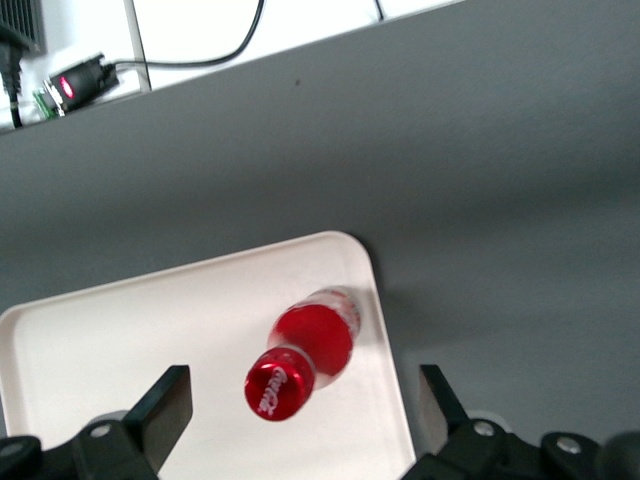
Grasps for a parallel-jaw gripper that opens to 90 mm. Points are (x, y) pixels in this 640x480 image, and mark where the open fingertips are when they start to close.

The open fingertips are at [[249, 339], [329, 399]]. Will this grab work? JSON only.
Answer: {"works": true}

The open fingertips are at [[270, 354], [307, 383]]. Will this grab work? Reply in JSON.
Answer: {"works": false, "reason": "too_narrow"}

